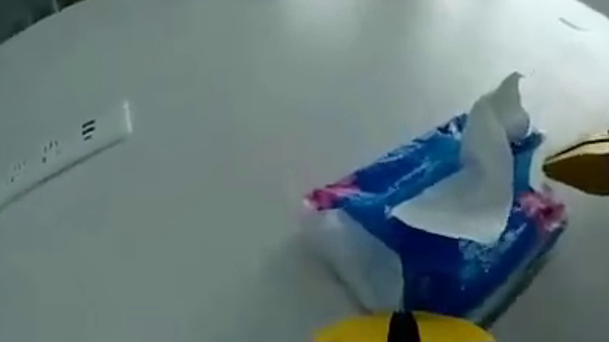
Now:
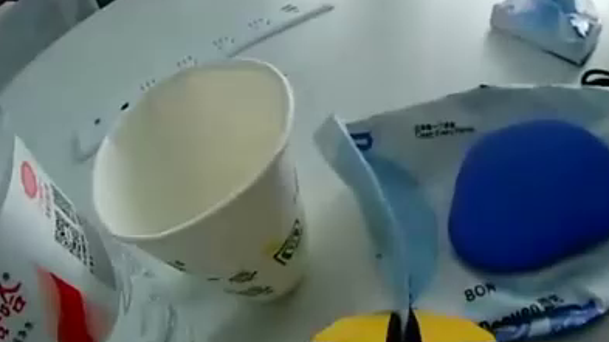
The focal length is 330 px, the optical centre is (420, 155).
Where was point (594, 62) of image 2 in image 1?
out of view
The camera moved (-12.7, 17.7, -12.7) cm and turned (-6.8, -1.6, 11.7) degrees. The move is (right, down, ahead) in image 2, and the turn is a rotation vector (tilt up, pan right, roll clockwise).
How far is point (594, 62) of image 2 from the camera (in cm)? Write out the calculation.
Match in image 1: out of view, so can't triangulate
Depth ≈ 26.1 cm
